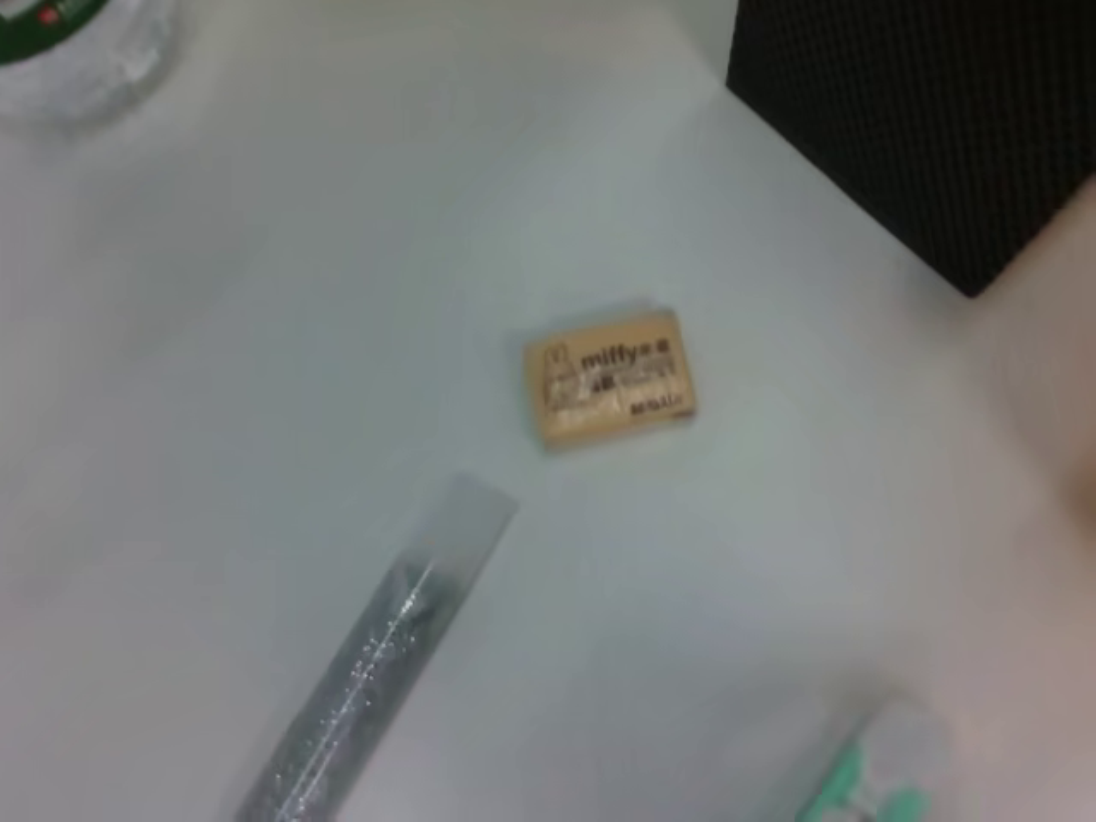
Whats the length of the eraser
Measure in cm. 3.1 cm
How wide do my fingers need to spread to hold the eraser (cm)? 2.2 cm
Work out how far the pen holder is from the camera's viewpoint. Measure in cm. 17.6 cm
